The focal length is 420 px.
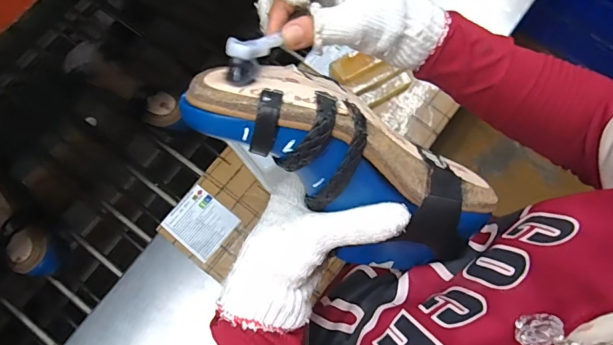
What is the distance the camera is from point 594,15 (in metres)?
1.339

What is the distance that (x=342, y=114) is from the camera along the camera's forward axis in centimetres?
24.4

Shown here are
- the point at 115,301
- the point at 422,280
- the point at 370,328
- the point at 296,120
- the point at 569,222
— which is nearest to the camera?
the point at 296,120

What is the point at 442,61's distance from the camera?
0.339 meters

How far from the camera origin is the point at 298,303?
0.912ft

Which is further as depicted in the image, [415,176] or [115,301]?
[115,301]

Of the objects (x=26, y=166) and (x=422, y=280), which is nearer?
(x=422, y=280)

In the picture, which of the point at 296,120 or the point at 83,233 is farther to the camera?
the point at 83,233

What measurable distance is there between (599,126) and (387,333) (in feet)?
0.807

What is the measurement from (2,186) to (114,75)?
0.230m

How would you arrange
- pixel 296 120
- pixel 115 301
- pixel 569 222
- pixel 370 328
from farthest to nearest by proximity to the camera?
pixel 115 301
pixel 370 328
pixel 569 222
pixel 296 120

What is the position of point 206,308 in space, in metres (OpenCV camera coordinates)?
(-0.138, 0.186, 0.570)

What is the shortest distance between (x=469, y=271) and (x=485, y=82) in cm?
16.3

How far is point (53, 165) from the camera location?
36.29 inches

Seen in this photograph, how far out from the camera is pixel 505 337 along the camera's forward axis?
20.7 cm

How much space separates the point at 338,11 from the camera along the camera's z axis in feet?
0.975

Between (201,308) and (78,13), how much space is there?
899 mm

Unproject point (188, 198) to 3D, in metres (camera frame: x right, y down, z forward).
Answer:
(-0.170, 0.038, 0.599)

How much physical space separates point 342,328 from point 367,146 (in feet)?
0.682

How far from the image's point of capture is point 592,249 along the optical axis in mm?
223

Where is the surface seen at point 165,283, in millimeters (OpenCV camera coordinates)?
(-194, 152, 573)

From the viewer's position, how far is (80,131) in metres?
0.961

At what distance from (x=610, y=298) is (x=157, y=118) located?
0.581 m
